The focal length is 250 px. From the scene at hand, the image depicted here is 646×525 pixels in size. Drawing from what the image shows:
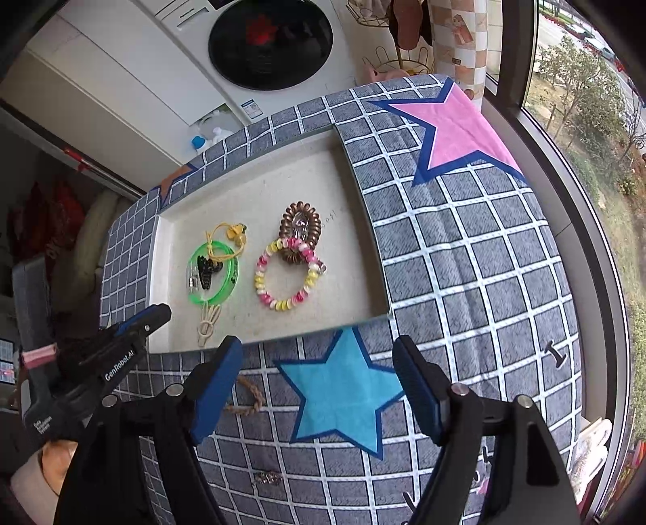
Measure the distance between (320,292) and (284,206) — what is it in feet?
0.36

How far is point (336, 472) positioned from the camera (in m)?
0.18

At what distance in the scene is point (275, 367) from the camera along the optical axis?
0.758 feet

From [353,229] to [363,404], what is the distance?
16.2cm

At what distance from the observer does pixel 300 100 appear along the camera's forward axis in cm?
97.9

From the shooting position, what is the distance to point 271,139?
31.6cm

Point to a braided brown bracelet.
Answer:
(250,400)

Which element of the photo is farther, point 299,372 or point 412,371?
point 299,372

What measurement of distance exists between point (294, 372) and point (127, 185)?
119.1 cm

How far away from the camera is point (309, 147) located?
0.881ft

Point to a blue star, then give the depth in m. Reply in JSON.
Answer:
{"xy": [343, 392], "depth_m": 0.203}

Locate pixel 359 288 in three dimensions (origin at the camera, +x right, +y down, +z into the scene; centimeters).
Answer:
(3.8, 1.2, 21.9)

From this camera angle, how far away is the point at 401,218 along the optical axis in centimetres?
22.3

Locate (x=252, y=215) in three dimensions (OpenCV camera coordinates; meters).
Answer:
(-0.077, -0.073, 0.286)

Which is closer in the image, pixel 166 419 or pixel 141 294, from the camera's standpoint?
pixel 166 419

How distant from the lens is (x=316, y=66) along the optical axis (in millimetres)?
783

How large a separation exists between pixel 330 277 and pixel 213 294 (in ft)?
0.47

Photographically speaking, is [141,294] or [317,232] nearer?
[317,232]

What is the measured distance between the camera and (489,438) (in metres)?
0.14
